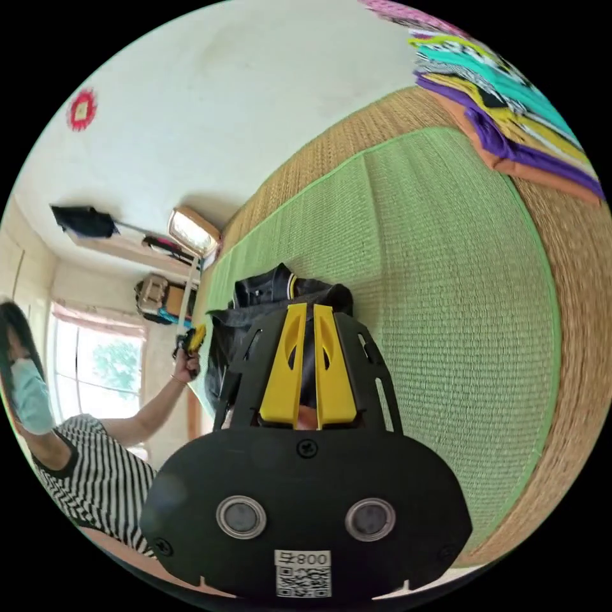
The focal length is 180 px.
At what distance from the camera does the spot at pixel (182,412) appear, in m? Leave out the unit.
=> 2.894
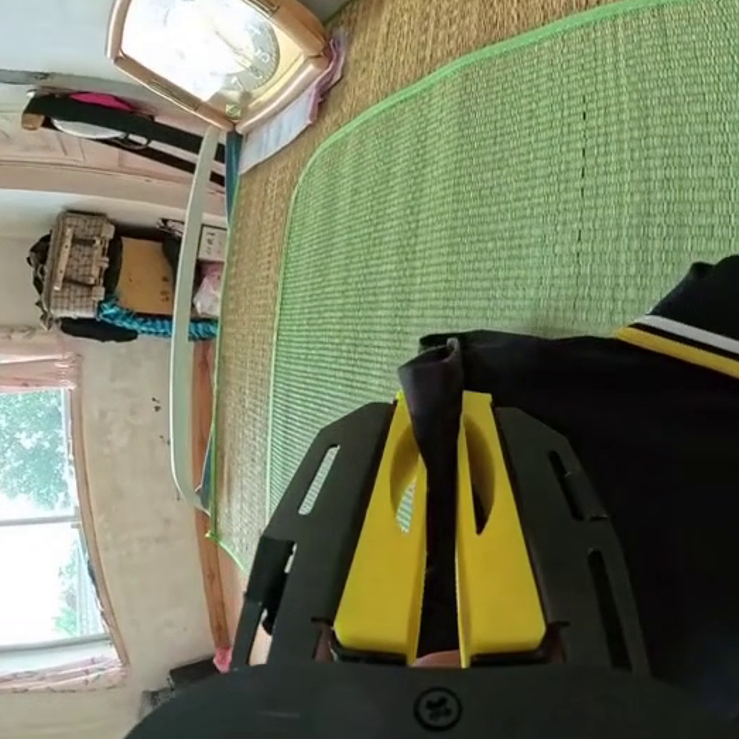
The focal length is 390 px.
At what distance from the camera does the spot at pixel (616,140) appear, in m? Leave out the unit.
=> 0.226
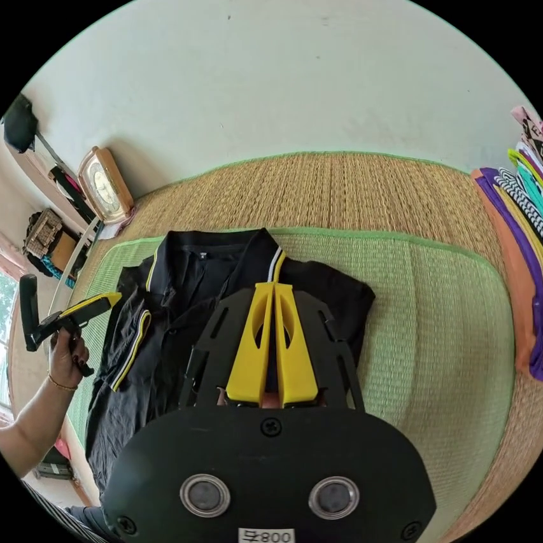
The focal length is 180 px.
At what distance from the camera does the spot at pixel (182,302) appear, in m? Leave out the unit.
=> 0.318
